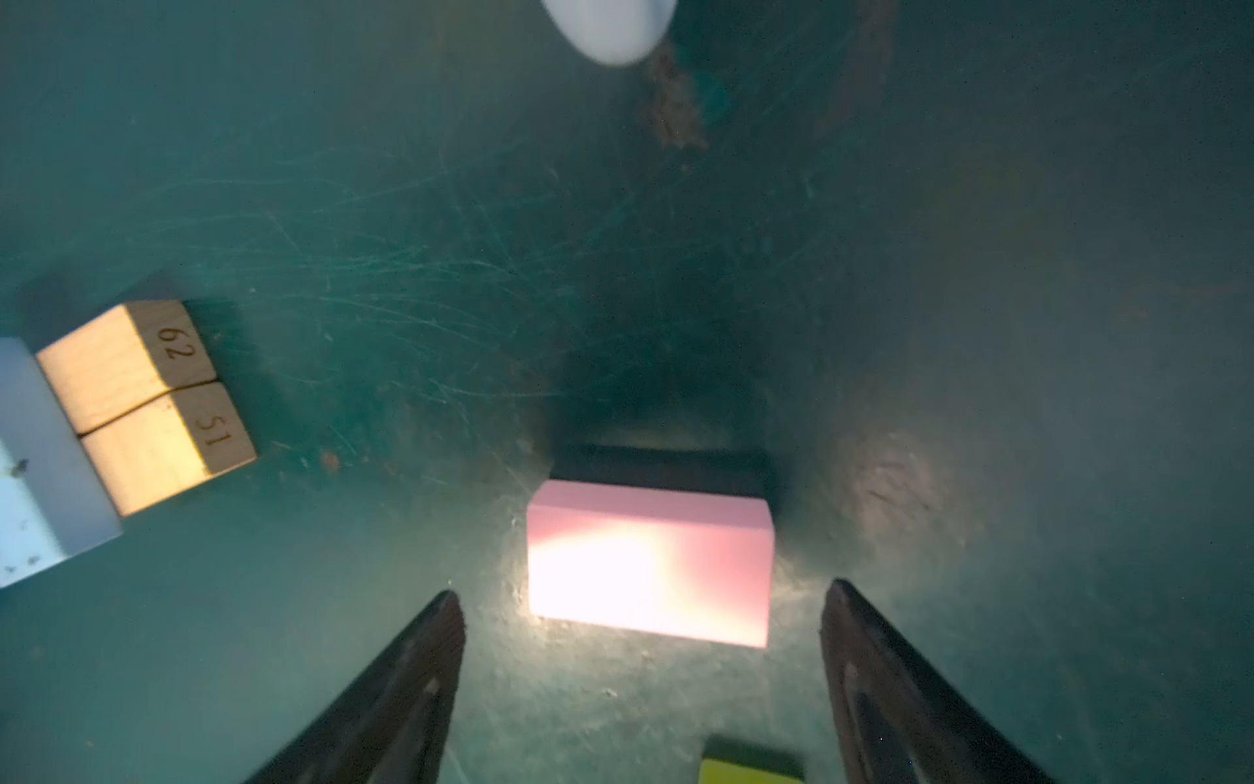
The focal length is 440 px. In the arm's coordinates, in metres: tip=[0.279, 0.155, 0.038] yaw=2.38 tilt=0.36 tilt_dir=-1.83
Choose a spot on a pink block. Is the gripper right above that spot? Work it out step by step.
Pink block: pixel (652, 565)
Where the gripper would land: (636, 569)
Error right in the image ≈ 0.004 m
Error up in the image ≈ 0.002 m
Image right, in the arm's axes = (cos(yaw), sin(yaw)) = (cos(2.38), sin(2.38)) = (-0.724, 0.690)
Image up, in the arm's axes = (-sin(yaw), cos(yaw)) = (-0.690, -0.724)
Move = error right × image right + error up × image up = 0.004 × (-0.724, 0.690) + 0.002 × (-0.690, -0.724) = (-0.004, 0.001) m
New position = tip + move = (0.279, 0.155) + (-0.004, 0.001) = (0.275, 0.156) m
Length of the move = √((-0.004)² + 0.001²) = 0.004 m
Lined up (within 0.02 m)? 0.004 < 0.02, so yes
